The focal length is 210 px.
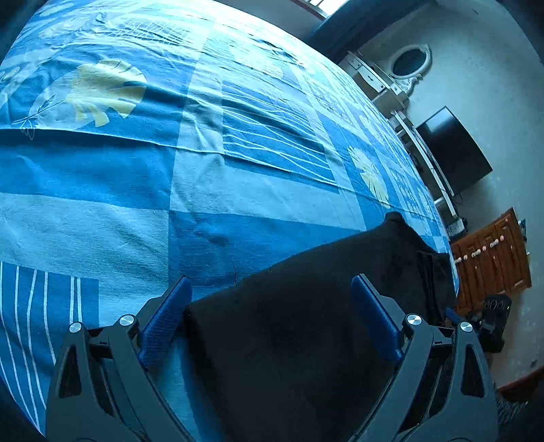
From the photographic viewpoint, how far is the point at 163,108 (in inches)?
5.95

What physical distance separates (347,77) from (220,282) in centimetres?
159.3

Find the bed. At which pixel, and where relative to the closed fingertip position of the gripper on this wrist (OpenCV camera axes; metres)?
[204,170], offset (-0.050, -0.072, 0.018)

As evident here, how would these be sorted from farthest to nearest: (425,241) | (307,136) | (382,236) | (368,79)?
(368,79) → (425,241) → (307,136) → (382,236)

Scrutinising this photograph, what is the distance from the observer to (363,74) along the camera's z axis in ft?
6.628

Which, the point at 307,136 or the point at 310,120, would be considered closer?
the point at 307,136

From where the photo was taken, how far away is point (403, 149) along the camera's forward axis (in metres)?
0.931

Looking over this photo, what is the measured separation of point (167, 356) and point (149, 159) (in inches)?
4.92

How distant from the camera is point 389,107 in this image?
1.961 meters

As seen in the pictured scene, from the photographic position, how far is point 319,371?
0.350ft

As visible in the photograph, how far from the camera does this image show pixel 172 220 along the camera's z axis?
0.385ft

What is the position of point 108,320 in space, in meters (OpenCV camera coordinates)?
(-0.080, 0.049, 0.071)

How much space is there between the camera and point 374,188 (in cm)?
33.0

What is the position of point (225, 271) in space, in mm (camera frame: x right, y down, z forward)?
(-28, 31, 122)

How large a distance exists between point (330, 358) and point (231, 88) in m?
0.298

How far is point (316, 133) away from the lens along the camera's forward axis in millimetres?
291

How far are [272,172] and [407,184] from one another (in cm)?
55.6

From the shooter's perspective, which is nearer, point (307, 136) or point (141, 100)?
point (141, 100)
